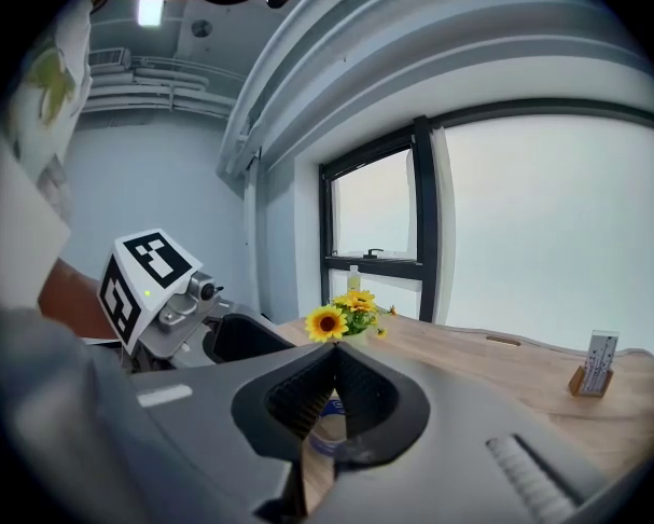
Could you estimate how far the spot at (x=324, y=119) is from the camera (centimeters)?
88.4 centimeters

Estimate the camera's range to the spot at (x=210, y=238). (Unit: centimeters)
163.4 centimeters

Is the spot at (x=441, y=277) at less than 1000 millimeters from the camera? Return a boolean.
True

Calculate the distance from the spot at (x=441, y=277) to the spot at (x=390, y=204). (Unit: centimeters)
54.1 centimeters

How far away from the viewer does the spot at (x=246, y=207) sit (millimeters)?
1602 millimeters

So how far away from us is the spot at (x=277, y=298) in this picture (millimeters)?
1657 millimeters

